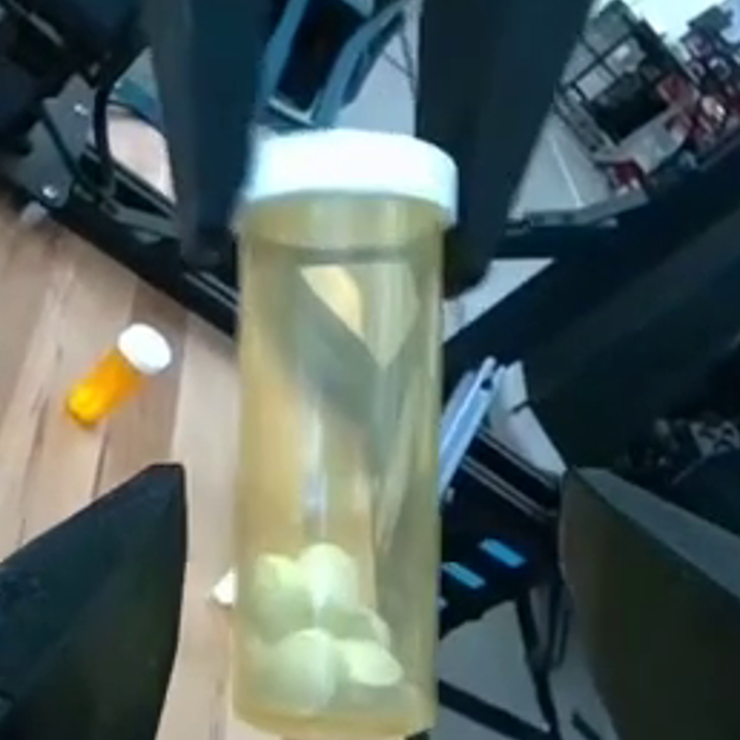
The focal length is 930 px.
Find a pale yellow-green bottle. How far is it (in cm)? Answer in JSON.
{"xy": [337, 443], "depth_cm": 9.9}
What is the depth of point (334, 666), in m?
0.093
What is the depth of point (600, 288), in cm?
62.6
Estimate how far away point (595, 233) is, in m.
0.607
